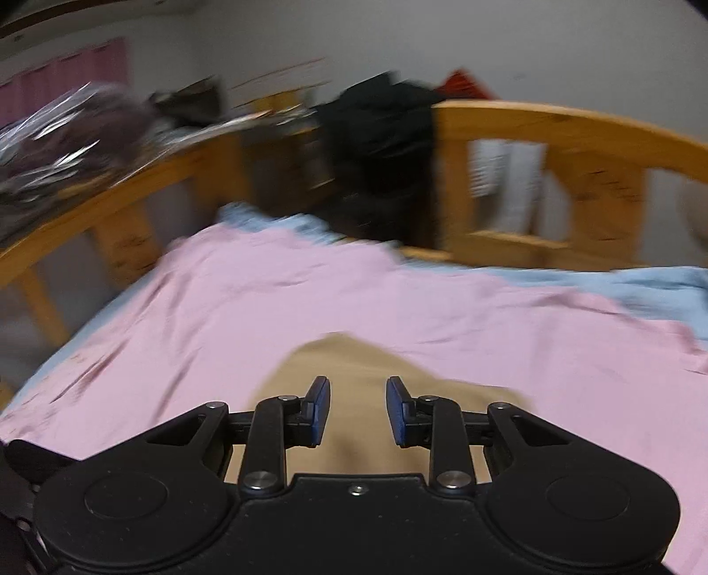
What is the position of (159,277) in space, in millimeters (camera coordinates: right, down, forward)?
(-373, -48, 538)

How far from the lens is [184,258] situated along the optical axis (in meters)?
0.569

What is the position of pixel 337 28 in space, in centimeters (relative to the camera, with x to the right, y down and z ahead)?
(-14.8, -202.5, 179.3)

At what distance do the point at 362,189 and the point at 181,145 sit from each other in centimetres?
49.0

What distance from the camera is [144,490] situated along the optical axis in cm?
4.4

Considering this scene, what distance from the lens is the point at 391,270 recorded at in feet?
1.557

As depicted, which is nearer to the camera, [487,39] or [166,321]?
[166,321]

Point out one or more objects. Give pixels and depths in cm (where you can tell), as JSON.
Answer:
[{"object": "pink bedcover", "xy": [221, 309], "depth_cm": 45.2}, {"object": "rail", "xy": [552, 128], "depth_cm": 33.4}, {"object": "tan garment", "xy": [349, 358]}, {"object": "blue sheet", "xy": [620, 288], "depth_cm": 33.7}]

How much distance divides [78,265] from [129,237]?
0.130 metres

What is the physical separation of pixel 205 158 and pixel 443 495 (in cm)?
80.4

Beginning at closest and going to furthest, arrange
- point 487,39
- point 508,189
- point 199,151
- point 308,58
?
1. point 199,151
2. point 508,189
3. point 487,39
4. point 308,58

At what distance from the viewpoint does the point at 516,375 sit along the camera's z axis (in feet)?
0.978

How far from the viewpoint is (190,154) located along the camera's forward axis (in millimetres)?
635

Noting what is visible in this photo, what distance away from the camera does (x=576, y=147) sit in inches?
12.96

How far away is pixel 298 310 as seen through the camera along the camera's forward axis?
431mm

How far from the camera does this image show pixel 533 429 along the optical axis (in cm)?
7.4

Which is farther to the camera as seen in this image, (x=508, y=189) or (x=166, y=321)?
(x=508, y=189)

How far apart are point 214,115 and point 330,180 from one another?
49.9 centimetres
